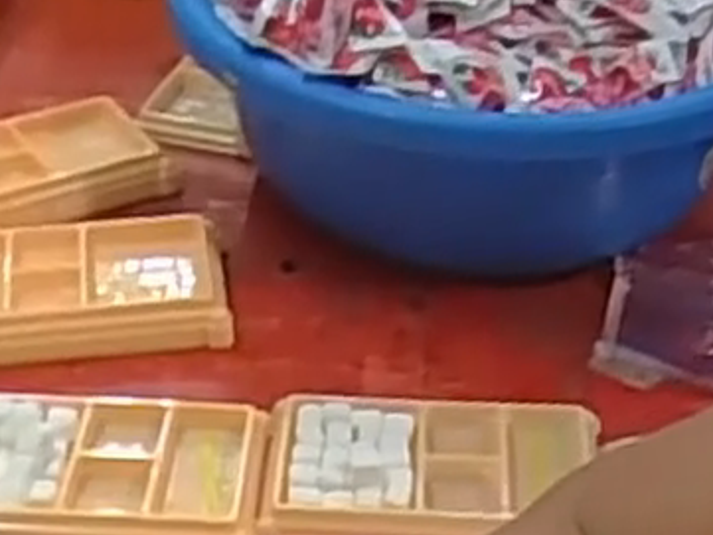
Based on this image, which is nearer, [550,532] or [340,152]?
[550,532]

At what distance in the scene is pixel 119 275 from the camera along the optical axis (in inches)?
28.05

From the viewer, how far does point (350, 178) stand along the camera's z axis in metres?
0.643

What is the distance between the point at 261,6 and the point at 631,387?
24.9 centimetres

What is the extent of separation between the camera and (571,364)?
67.3 centimetres

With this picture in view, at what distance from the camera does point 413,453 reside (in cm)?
59.9

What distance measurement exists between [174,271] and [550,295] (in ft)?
0.596

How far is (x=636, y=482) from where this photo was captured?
0.376 m

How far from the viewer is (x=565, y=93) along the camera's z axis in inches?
26.07

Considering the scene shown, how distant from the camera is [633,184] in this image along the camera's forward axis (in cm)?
67.1

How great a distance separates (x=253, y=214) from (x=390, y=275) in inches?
3.62

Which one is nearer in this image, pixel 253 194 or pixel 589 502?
pixel 589 502

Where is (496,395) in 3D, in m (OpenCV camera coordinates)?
(0.062, 0.056, 0.643)

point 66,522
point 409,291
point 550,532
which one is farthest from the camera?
point 409,291

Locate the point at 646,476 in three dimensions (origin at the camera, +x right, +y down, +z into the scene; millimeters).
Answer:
(74, 54, 374)

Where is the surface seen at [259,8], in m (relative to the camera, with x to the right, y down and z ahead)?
(-0.046, -0.123, 0.699)

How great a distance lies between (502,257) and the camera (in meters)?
0.693

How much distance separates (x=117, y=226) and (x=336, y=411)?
16.3 cm

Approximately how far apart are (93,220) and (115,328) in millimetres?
81

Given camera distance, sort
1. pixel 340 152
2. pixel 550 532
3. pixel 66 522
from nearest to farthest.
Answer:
pixel 550 532 → pixel 66 522 → pixel 340 152

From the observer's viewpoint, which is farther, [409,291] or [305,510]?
[409,291]

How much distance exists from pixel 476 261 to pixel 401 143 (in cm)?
9.9

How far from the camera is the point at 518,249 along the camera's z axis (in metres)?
0.690
